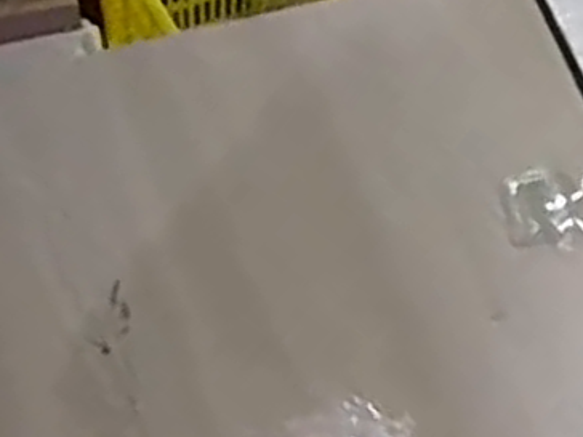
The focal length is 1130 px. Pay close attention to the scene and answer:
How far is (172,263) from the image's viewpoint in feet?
2.795

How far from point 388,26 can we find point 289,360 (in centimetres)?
31.3

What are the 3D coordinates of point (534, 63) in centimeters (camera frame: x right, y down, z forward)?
(20.5, -13.1, 97.3)

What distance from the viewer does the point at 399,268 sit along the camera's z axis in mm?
866

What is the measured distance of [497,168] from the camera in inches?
35.72

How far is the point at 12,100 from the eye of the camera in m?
0.878

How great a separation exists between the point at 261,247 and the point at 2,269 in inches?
7.68

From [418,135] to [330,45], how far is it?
4.19 inches

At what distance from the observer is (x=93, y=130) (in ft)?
2.908

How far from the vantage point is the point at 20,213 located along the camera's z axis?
2.760 ft

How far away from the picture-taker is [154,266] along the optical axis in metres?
0.848

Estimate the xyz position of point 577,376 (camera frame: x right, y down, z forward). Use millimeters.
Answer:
(209, 116, 829)

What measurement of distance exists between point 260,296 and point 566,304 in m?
0.231

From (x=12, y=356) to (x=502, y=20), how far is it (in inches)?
20.02

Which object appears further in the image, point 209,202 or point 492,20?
point 492,20

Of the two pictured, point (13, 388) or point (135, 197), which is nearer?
point (13, 388)

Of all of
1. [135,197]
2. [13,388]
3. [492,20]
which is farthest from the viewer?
[492,20]

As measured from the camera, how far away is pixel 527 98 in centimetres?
94.9

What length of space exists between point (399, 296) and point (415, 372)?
6.1 centimetres

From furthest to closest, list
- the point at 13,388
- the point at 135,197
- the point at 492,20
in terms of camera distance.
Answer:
the point at 492,20 > the point at 135,197 > the point at 13,388

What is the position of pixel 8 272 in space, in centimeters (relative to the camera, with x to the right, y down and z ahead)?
(-20.6, 4.0, 82.0)

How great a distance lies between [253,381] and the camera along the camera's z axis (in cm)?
81.6

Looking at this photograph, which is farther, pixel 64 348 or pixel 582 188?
pixel 582 188
